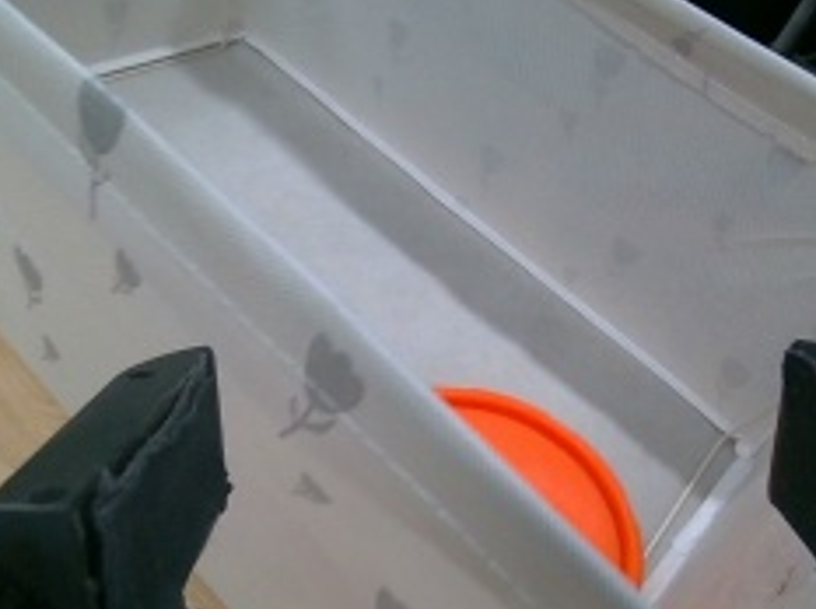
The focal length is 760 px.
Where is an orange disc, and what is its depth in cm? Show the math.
Pixel: (544, 460)
Edge pixels: (480, 389), (644, 547)
Apparent size = sqrt((644 - 480)^2 + (547 - 389)^2) = 228 px
Real size: about 11.3 cm
Depth = focal length * real size / apparent size = 760 * 11.3 / 228 = 37.7 cm
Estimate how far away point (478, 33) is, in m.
0.437
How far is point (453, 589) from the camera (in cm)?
17.7
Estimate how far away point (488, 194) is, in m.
0.486
